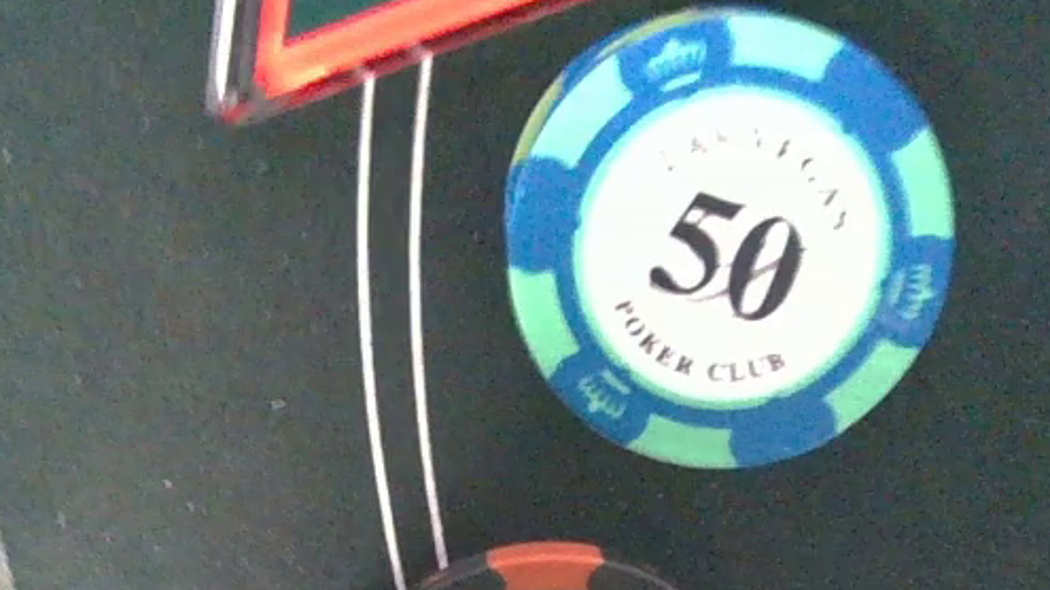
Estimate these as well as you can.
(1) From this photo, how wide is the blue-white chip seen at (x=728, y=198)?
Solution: about 3.9 centimeters
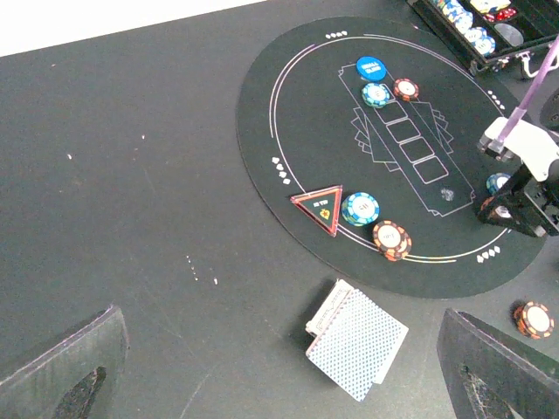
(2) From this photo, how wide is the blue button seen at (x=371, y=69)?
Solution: about 4.7 centimeters
